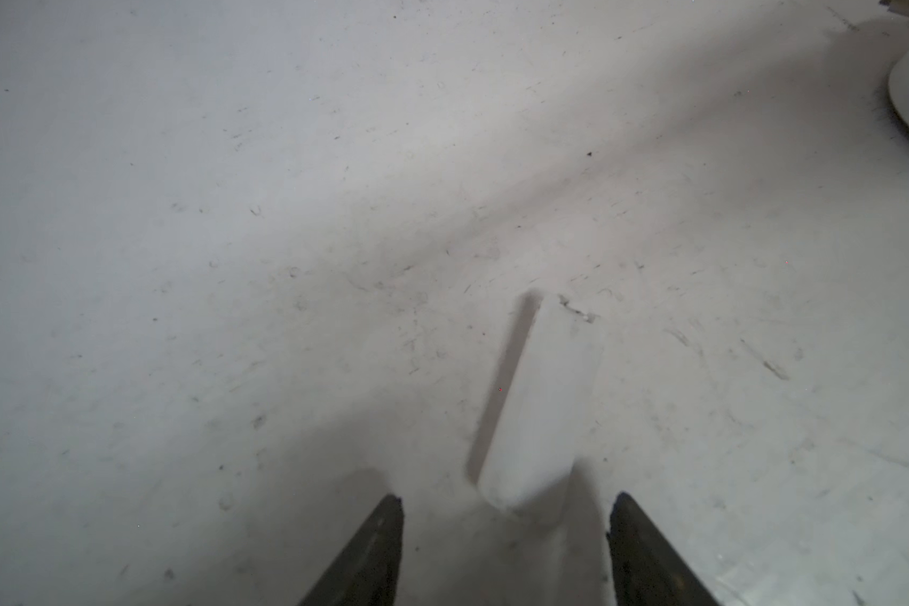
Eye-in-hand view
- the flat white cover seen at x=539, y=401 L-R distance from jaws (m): right by 0.013
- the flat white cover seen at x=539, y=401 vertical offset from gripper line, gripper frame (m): up by 0.010
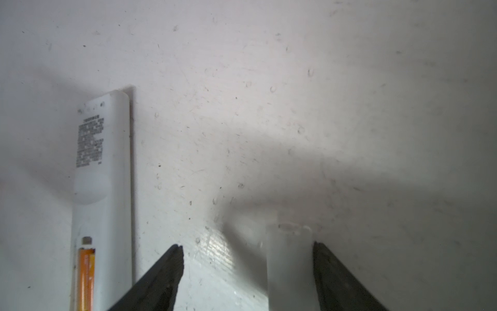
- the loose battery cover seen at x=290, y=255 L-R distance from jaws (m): right by 0.025
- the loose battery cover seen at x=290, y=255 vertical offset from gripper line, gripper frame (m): down by 0.003
